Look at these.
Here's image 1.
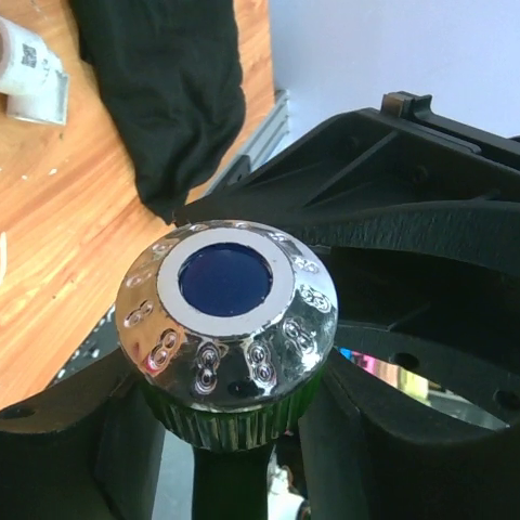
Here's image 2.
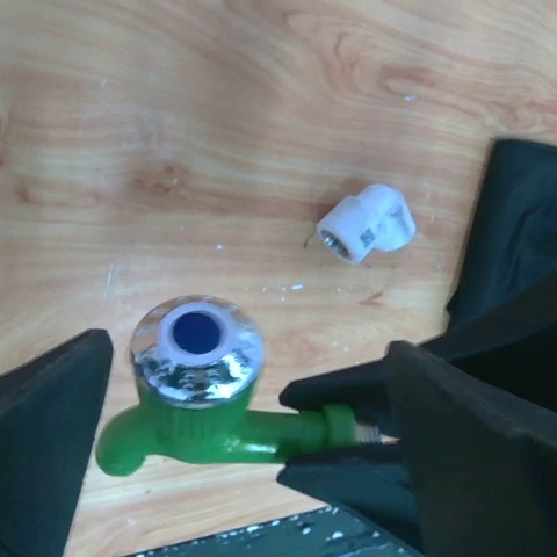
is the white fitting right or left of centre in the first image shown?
Left.

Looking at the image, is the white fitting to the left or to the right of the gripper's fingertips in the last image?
Right.

